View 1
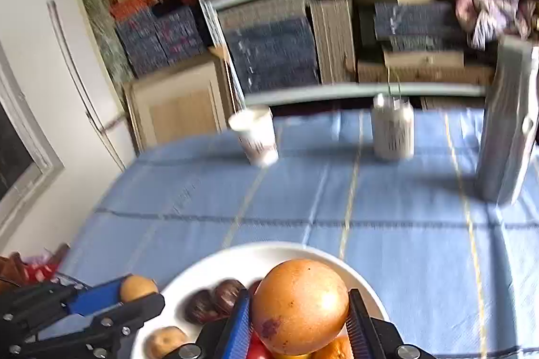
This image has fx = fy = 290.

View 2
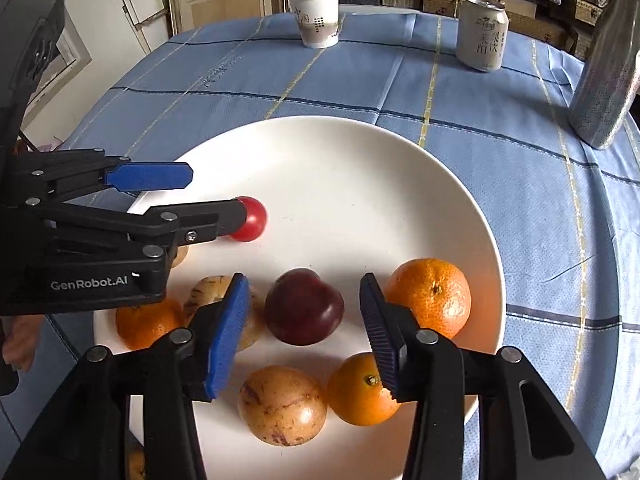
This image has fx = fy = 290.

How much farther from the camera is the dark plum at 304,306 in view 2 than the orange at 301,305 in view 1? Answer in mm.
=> 23 mm
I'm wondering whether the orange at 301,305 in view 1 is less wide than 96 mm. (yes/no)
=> Yes
